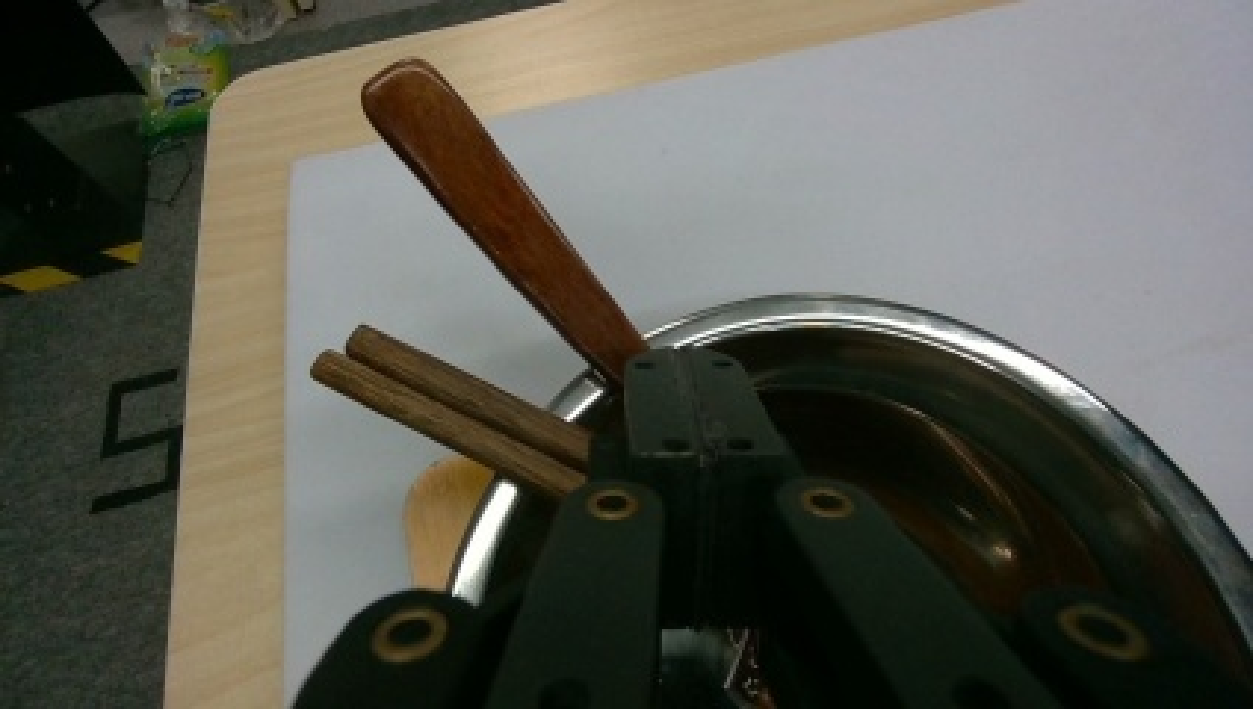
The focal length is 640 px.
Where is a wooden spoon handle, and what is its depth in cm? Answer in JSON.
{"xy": [421, 113], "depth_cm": 12.0}
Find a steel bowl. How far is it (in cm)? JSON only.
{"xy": [1023, 483], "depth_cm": 11.5}
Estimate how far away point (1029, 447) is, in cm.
12.7
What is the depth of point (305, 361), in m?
0.192
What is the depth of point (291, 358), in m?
0.193
